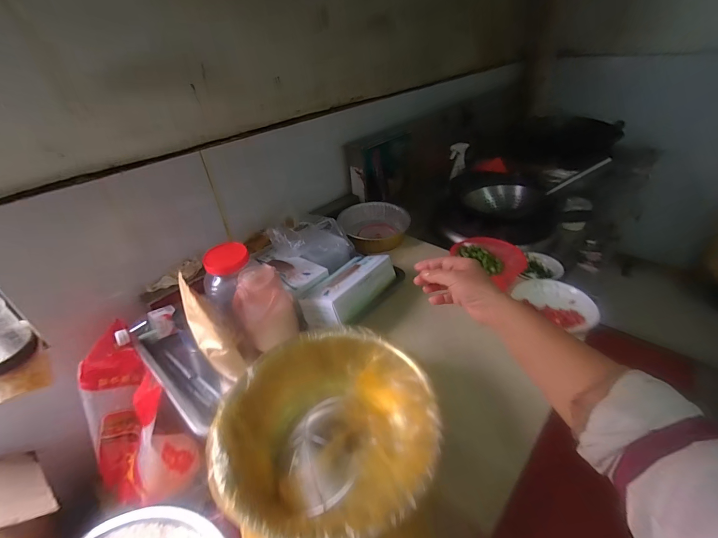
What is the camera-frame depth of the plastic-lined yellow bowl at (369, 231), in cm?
109.0
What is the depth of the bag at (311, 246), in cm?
88.9
